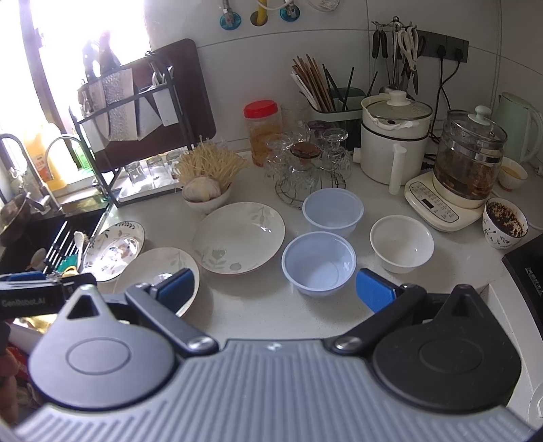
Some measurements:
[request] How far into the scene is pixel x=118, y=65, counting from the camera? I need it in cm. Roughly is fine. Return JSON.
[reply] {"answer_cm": 42}
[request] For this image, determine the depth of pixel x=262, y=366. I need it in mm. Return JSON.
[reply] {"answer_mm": 47}
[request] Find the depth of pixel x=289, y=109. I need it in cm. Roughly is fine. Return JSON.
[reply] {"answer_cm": 63}
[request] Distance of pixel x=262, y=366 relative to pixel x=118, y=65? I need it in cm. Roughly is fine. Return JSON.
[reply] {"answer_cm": 63}
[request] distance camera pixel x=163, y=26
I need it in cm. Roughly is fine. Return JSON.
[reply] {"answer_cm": 50}
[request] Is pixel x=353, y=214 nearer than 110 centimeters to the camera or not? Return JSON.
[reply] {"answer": true}
